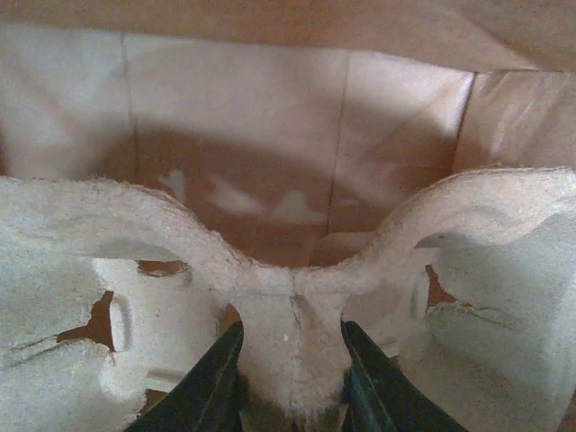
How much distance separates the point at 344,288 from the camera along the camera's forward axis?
7.2 centimetres

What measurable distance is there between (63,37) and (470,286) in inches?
7.24

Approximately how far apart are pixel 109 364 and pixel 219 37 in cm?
13.2

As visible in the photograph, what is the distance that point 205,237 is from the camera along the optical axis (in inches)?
2.86

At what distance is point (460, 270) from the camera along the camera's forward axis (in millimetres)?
124

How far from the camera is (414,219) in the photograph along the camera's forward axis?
72 mm

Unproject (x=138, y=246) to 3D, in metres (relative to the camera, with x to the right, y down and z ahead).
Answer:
(-0.038, 0.007, 0.090)

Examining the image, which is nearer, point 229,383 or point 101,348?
point 229,383

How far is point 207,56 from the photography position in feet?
0.48

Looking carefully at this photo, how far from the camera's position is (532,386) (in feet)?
0.40

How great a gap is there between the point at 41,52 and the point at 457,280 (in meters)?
0.18

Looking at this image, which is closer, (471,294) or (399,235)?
(399,235)

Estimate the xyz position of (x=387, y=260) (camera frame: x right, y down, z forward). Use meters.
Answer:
(0.021, 0.009, 0.071)

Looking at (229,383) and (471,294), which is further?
(471,294)

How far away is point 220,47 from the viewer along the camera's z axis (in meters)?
0.15

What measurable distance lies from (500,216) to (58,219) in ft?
0.33

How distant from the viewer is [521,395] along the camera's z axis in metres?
0.12

